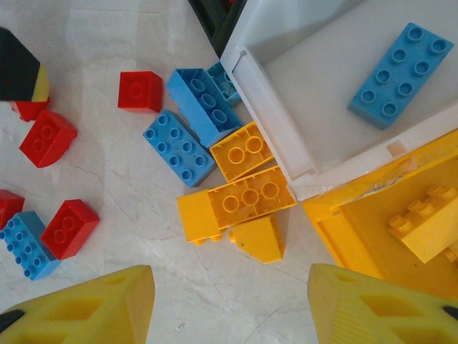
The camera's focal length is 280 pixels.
<question>Estimate how far the white bin at column 286, row 79 sits to the left or right of the gripper tips. [centimeters]</question>
<answer>right 4.7 cm</answer>
<question>Determine the vertical component, in the gripper camera image, of the white bin at column 286, row 79's offset from the gripper's pointing line. [centimeters]</question>
<answer>up 4.0 cm</answer>
<question>Distance from the jaw tips to the white bin at column 286, row 79 along the approach axis (centimeters)?</question>
<answer>16.8 cm</answer>
<question>Measure how far the yellow bin at column 343, row 229 is from the gripper's fingertips. [centimeters]</question>
<answer>10.9 cm</answer>
<question>depth from camera for the yellow brick
[centimeters]</question>
<answer>16.8 cm</answer>
<question>Is the yellow brick sitting left or right of the fingertips?</question>
<answer>right</answer>
